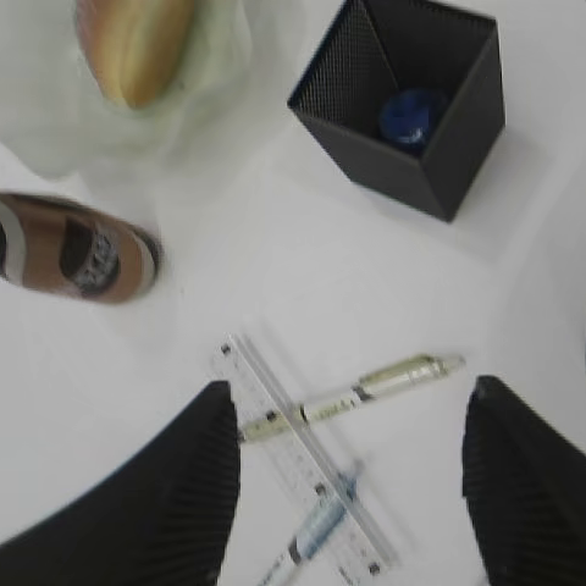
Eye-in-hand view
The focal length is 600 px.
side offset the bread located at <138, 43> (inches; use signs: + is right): -5.0
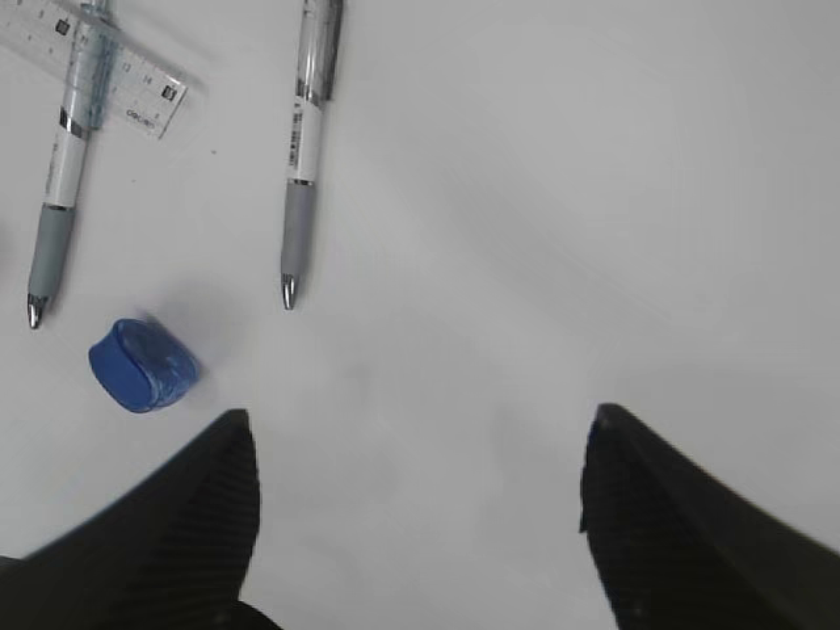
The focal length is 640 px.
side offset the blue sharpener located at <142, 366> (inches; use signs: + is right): -4.2
